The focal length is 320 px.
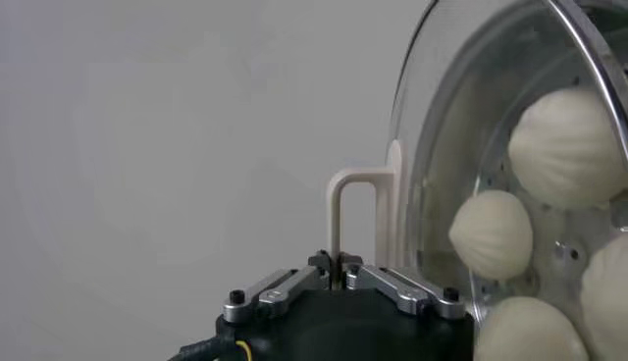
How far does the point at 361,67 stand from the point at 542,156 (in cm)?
38.7

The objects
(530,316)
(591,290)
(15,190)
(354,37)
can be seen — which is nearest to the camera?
(591,290)

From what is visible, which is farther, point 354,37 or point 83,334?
point 83,334

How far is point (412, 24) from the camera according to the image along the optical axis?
525 millimetres

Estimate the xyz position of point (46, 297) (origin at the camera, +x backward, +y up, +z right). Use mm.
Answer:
(-592, -211, -502)

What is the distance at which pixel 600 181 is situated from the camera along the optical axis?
0.180 metres

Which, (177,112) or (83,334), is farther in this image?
(83,334)

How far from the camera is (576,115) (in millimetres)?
180

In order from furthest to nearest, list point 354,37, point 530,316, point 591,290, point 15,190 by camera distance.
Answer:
point 15,190
point 354,37
point 530,316
point 591,290

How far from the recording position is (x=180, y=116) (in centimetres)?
54.7

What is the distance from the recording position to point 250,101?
0.539m

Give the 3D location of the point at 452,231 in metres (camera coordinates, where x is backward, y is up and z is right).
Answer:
(-0.294, -0.043, 0.124)

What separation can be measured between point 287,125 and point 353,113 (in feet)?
0.375

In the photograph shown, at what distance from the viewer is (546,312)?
0.216 meters

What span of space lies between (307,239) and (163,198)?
0.264 meters

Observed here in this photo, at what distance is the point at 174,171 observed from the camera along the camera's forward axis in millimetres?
558

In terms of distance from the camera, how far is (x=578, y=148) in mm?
179

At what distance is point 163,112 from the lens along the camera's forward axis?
54.7 centimetres

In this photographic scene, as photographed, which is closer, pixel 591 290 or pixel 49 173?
pixel 591 290

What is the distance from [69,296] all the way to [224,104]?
46.0 cm

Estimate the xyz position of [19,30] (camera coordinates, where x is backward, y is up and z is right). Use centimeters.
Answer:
(-53.5, 25.4, -49.7)

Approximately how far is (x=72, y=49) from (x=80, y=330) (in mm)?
505

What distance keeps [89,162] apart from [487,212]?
61.7cm
